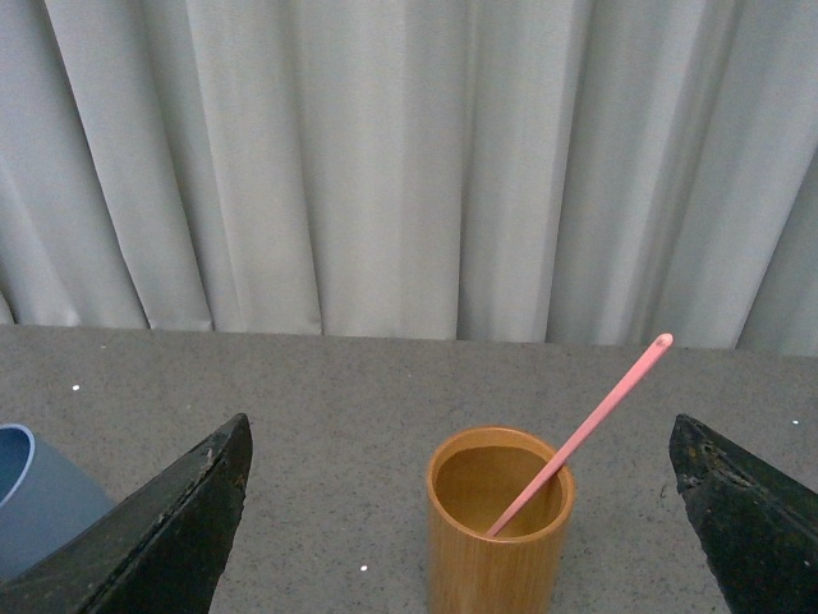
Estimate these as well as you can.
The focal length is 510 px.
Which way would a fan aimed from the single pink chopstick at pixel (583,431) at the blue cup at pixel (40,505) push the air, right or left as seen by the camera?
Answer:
left
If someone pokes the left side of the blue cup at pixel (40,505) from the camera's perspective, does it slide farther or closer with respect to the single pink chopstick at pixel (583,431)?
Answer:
closer
